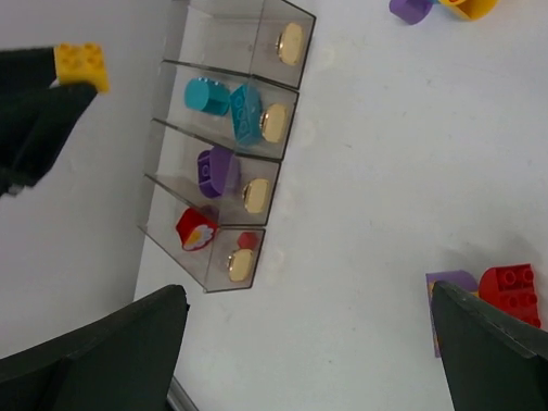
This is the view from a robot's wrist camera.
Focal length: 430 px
the red brick at column 509, row 289 L-R distance from jaws: 12.9 centimeters right
gripper approach offset of the red brick at column 509, row 289: 7.2 centimeters
